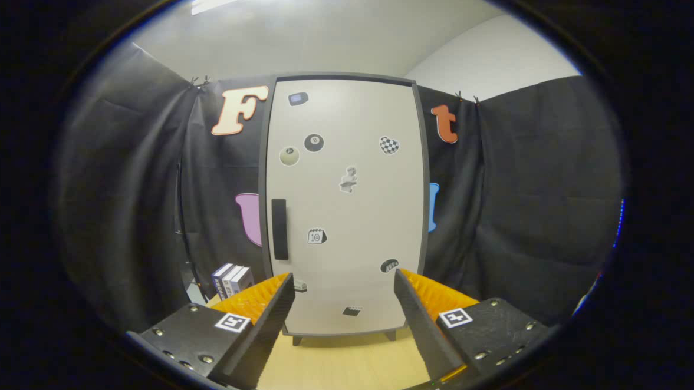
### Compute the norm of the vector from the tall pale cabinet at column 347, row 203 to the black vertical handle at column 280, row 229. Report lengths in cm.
15.6 centimeters

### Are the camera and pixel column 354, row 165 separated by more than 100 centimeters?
Nope

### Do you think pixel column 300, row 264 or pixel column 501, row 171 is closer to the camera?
Pixel column 300, row 264

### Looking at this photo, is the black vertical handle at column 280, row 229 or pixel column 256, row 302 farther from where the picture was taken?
The black vertical handle at column 280, row 229

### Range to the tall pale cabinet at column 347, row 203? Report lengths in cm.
42.1 centimeters

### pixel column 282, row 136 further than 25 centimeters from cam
Yep

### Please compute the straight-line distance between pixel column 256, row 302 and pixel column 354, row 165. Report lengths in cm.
36.7 centimeters

